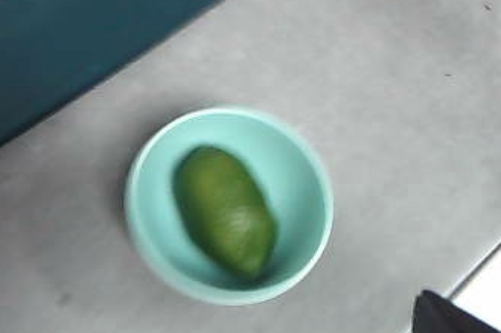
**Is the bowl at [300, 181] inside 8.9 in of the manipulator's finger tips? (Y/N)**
N

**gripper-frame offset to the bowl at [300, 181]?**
right 3.0 in / down 3.9 in / forward 11.4 in

